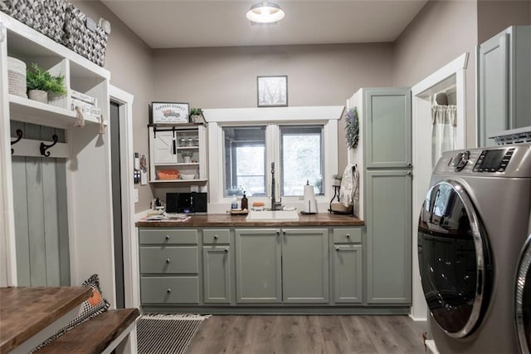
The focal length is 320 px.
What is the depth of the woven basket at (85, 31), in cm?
179.5
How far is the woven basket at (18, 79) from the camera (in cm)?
135.0
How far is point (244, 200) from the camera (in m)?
3.540
